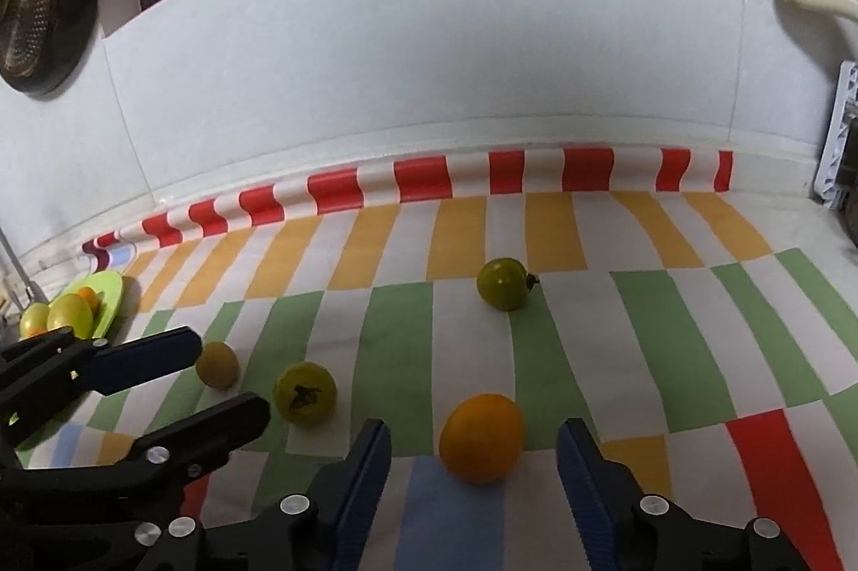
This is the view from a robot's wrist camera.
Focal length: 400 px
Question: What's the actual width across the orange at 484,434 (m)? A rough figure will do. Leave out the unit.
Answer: 0.03

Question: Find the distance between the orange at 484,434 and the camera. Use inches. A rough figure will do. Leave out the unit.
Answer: 5

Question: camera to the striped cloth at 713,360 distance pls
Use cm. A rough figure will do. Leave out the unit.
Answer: 18

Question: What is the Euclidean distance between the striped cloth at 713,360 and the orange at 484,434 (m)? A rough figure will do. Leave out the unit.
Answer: 0.13

